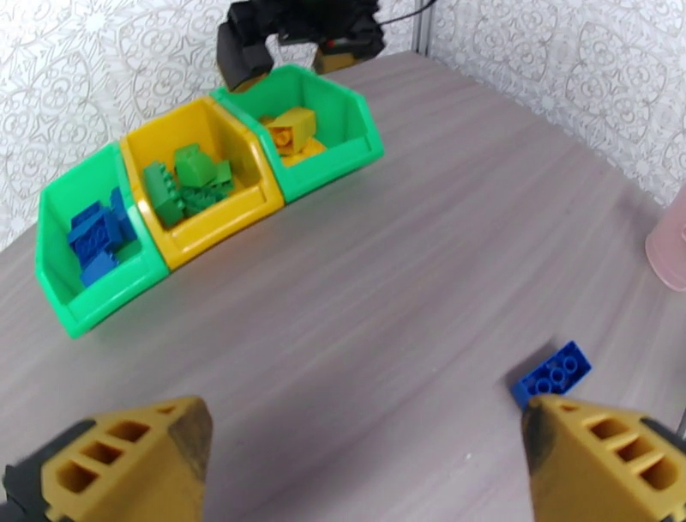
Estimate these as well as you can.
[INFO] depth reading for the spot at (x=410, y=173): 15.3 inches
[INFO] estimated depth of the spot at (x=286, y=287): 11.7 inches
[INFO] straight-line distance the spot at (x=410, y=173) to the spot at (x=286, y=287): 7.4 inches
